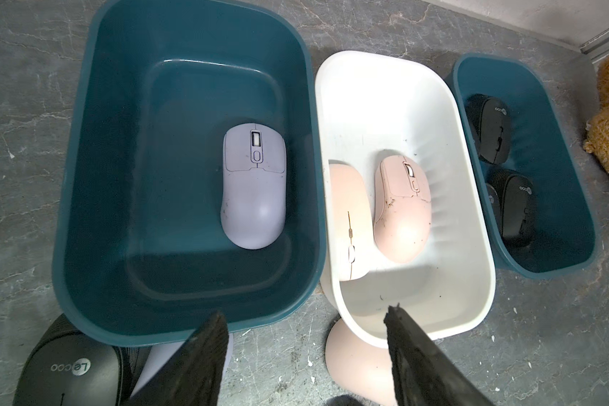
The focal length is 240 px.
How wide must the gripper open to fit around the pink mouse at column 403, row 195?
Answer:
5.6 cm
